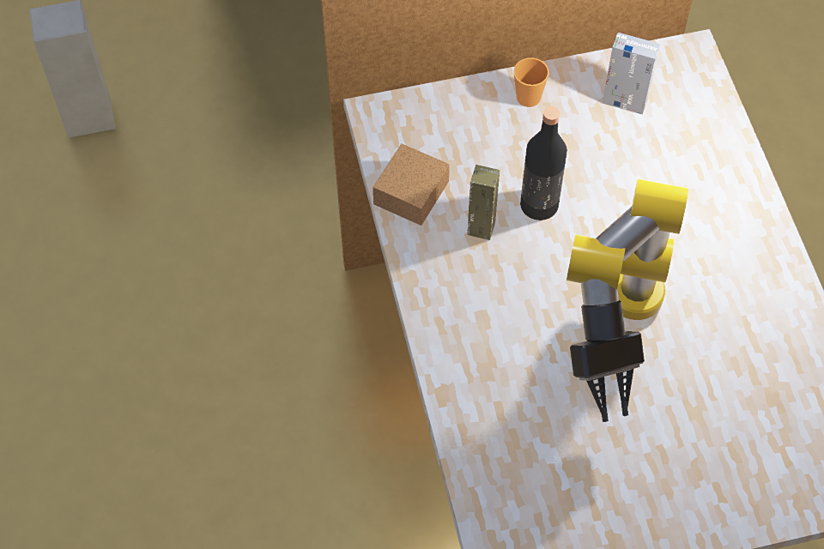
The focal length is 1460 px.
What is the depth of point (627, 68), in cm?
287.0
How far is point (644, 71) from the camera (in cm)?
286.1
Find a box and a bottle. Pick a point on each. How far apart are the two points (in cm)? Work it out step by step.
Box: at (630, 73), depth ≈ 287.9 cm
Bottle: at (544, 169), depth ≈ 269.7 cm
Offset across the image ≈ 27.6 cm
Depth offset = 287.9 − 269.7 = 18.2 cm
Distance = √(offset across the image² + depth offset²) = √(27.6² + 18.2²) = 33.1 cm
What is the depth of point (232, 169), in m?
4.000
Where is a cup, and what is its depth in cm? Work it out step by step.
Position in the image: (530, 81)
Edge pixels: (531, 57), (531, 106)
Span in pixels = 106 − 57 = 49 px
Real span ≈ 9.9 cm
Distance = focal length × real span ÷ span in pixels = 1460 × 9.9 ÷ 49 = 295.0 cm
